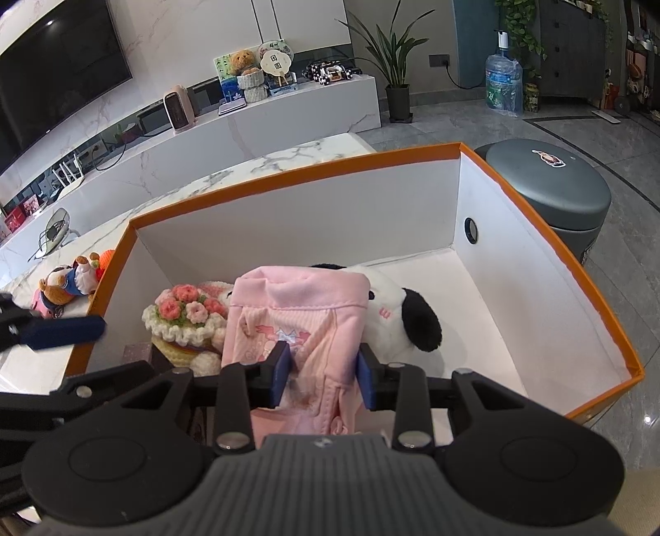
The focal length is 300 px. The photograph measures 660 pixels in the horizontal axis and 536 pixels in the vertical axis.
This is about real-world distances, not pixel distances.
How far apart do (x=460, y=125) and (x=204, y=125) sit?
54.66 inches

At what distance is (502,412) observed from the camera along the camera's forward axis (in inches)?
2.45

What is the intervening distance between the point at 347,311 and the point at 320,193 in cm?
13.3

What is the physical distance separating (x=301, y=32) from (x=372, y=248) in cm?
168.7

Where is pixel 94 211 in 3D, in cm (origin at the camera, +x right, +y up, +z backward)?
(-130.3, 37.9, -137.1)

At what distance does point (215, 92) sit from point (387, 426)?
1.842m

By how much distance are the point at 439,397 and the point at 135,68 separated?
1.908 metres

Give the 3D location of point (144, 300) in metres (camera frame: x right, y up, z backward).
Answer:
(-0.155, -0.019, -0.234)

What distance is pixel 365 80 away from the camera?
1.376 m

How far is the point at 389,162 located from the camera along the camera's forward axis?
0.743 ft

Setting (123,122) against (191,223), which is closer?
(191,223)

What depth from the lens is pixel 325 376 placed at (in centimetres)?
13.0

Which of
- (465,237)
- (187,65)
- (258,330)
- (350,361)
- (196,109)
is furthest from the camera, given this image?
(196,109)

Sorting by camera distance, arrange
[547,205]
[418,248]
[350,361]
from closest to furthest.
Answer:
[350,361] < [418,248] < [547,205]

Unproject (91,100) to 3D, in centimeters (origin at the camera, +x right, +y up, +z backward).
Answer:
(-124.3, 94.9, -109.2)

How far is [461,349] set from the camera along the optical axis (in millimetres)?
225

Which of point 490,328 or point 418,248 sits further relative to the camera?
point 418,248

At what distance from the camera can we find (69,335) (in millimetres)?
135

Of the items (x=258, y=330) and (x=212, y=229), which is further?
(x=212, y=229)

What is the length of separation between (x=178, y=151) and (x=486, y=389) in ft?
5.390

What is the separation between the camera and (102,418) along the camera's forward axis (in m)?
0.053

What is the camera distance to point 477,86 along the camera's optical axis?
1.771 meters

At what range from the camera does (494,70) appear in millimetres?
1438
